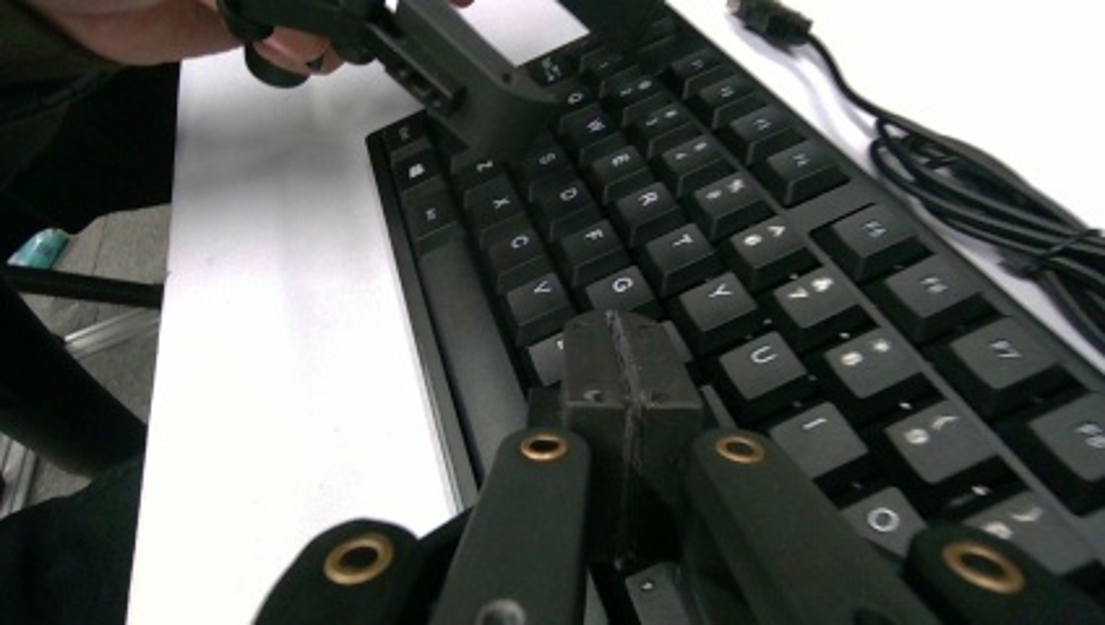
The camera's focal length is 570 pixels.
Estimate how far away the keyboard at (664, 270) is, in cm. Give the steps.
Actual span ≈ 17.2 cm
Edge pixels: (389, 229), (1051, 328)
Span in pixels = √((1051 - 389)² + (328 - 229)²) = 669 px
Depth = focal length × actual span / span in pixels = 570 × 17.2 / 669 = 14.7 cm
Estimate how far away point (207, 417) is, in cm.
17.4
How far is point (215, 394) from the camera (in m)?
0.178
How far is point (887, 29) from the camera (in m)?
0.209
